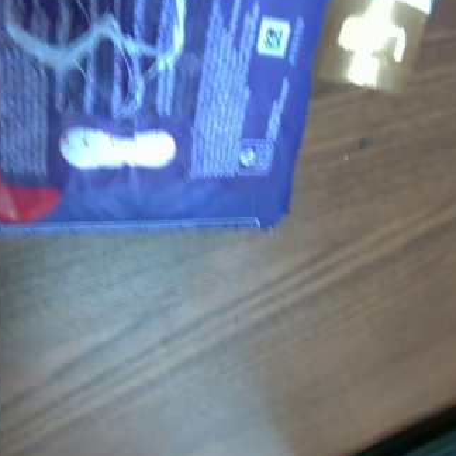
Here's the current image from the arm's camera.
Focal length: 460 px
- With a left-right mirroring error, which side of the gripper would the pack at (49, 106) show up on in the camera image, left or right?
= right
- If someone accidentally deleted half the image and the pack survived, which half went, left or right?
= right
